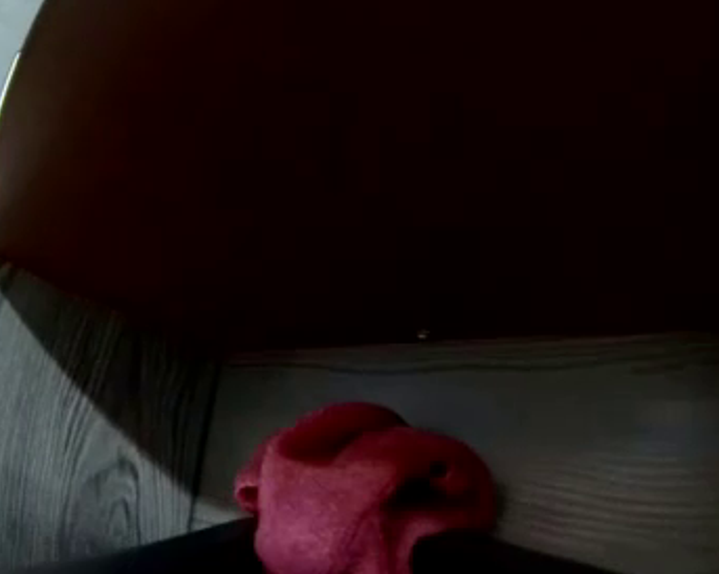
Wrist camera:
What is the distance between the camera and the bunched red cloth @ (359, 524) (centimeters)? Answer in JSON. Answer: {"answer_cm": 6.7}
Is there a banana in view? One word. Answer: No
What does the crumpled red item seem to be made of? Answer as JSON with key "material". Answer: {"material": "fabric"}
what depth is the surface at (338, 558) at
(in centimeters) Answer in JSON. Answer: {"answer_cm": 6.2}
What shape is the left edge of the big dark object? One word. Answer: Curved
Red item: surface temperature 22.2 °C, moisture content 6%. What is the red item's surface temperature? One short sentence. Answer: The red item's surface temperature is 22.2 °C.
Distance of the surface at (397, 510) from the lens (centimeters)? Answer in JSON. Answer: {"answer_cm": 7.4}
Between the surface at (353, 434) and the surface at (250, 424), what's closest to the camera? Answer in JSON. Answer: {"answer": "surface at (353, 434)"}
